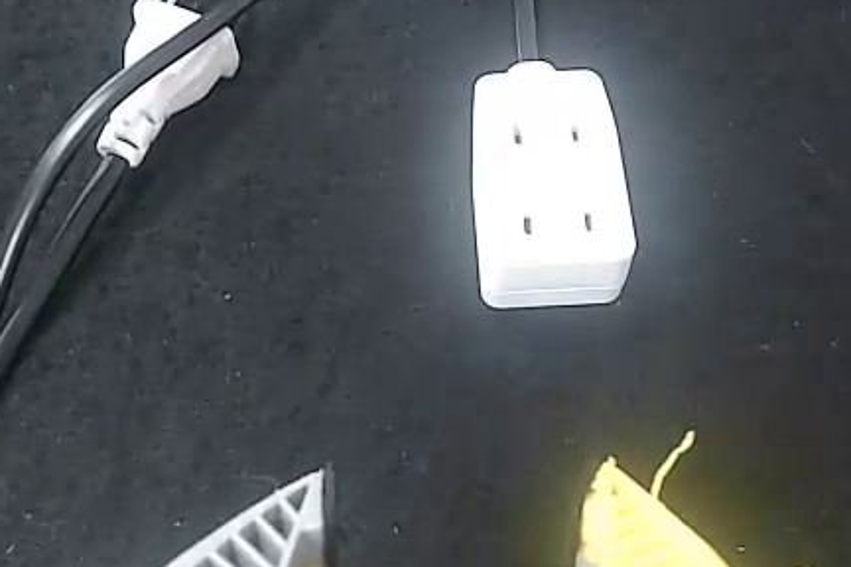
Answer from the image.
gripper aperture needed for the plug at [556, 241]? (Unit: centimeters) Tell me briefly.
Around 3.1cm, I'd say.

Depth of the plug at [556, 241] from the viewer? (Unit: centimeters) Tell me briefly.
It's 17.1cm away.

